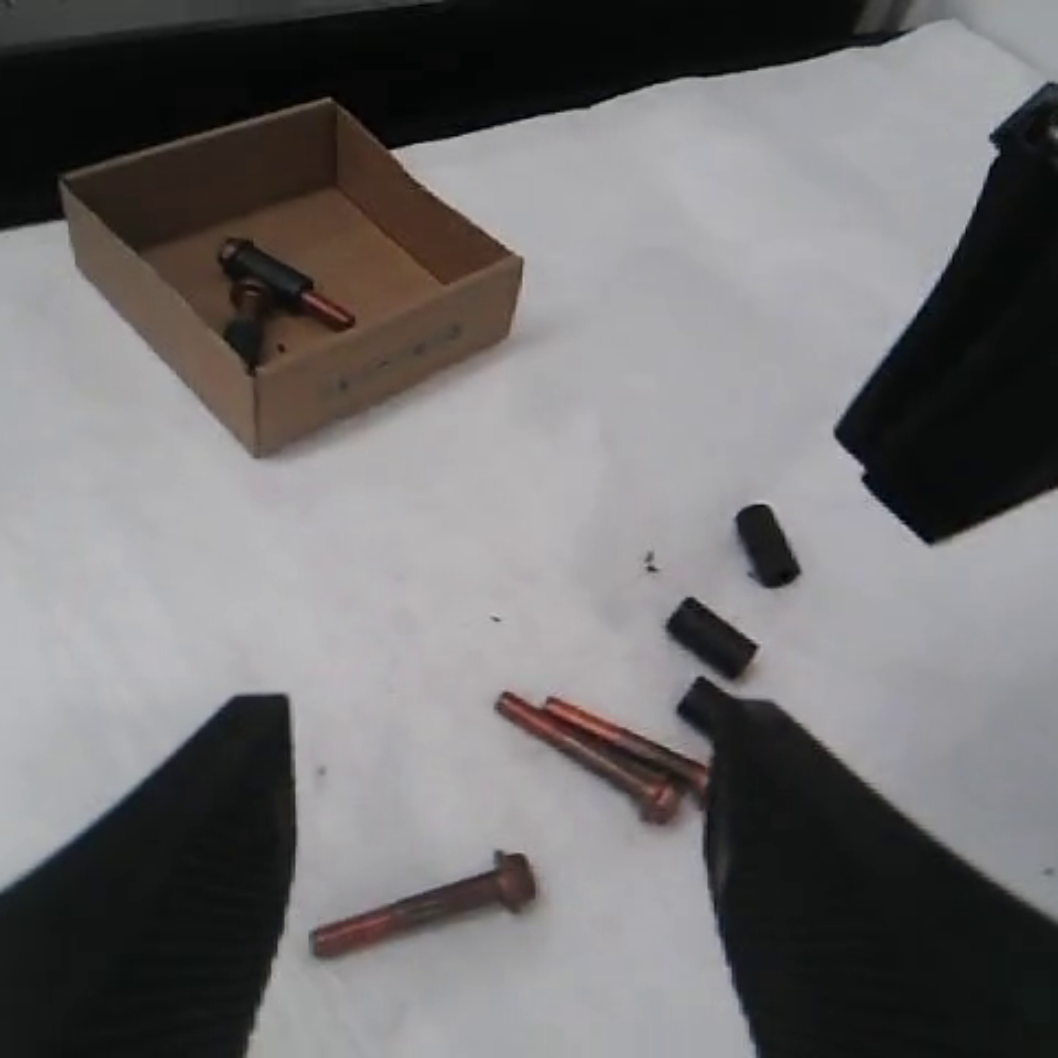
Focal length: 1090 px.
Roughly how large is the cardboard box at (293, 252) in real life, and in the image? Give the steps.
True span ≈ 15.6 cm
Edge pixels: (137, 331), (425, 187)
Span in the image = √((425 − 137)² + (331 − 187)²) = 322 px
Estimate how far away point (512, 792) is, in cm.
38.4
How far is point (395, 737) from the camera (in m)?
0.390
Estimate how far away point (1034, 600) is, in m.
0.479
